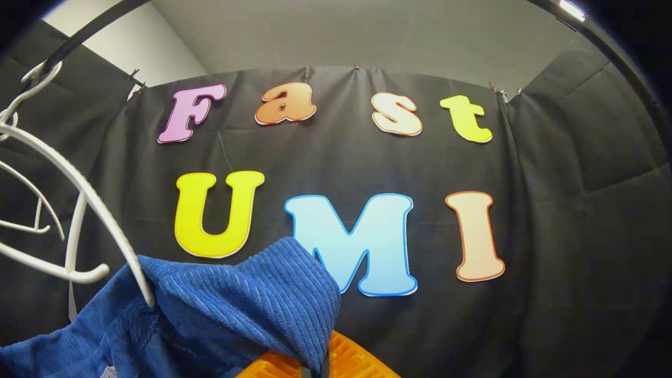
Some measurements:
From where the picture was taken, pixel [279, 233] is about 63.7cm away.
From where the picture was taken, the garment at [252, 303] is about 10.0cm away.
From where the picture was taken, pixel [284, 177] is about 71.0cm away.
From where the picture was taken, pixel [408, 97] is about 86.2cm away.
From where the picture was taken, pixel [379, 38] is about 196.4cm away.
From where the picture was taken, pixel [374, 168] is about 72.1cm away.
